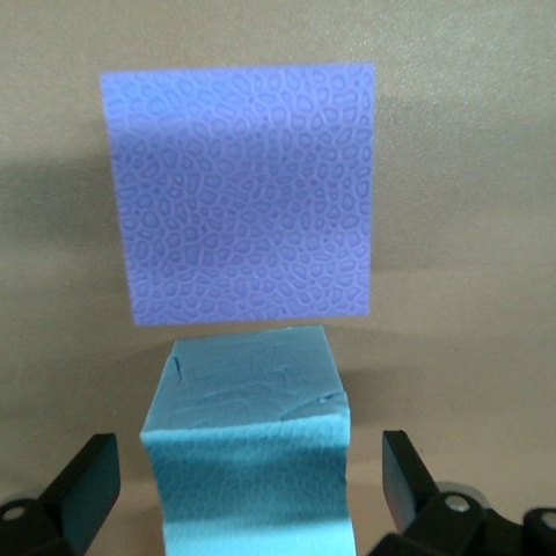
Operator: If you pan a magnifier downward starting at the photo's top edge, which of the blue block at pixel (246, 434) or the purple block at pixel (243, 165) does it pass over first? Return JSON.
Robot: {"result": "the purple block"}
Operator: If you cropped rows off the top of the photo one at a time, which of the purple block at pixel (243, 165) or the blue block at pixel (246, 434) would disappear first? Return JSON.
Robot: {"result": "the purple block"}
